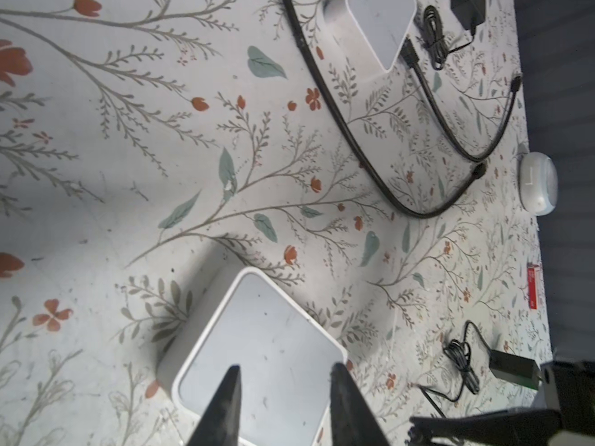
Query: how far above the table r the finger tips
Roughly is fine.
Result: 8 centimetres
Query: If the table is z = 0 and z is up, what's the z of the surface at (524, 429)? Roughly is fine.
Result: 11 centimetres
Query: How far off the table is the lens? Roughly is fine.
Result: 16 centimetres
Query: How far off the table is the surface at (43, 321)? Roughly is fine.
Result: 0 centimetres
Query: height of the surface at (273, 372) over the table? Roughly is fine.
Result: 2 centimetres
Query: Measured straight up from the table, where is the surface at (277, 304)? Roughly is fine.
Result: 2 centimetres
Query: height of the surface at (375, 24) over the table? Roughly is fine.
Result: 2 centimetres
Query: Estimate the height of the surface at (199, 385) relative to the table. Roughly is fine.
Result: 2 centimetres
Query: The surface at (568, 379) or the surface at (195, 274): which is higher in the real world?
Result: the surface at (568, 379)
